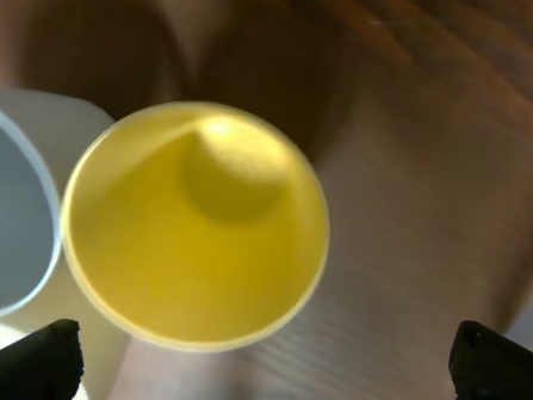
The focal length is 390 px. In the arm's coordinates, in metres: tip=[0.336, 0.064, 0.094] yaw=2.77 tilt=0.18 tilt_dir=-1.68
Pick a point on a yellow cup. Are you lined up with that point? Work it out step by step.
Yellow cup: pixel (194, 220)
Spot straight below the gripper: (269, 217)
Error right in the image ≈ -0.036 m
Error up in the image ≈ -0.001 m
Image right, in the arm's axes = (cos(yaw), sin(yaw)) = (cos(2.77), sin(2.77)) = (-0.932, 0.363)
Image up, in the arm's axes = (-sin(yaw), cos(yaw)) = (-0.363, -0.932)
Move = error right × image right + error up × image up = -0.036 × (-0.932, 0.363) + (-0.001) × (-0.363, -0.932) = (0.034, -0.012) m
Goal = tip + move = (0.336, 0.064) + (0.034, -0.012) = (0.370, 0.052) m
Distance to move = √(0.034² + (-0.012)²) = 0.036 m
Lined up (within 0.02 m)? 0.036 ≥ 0.02, so no
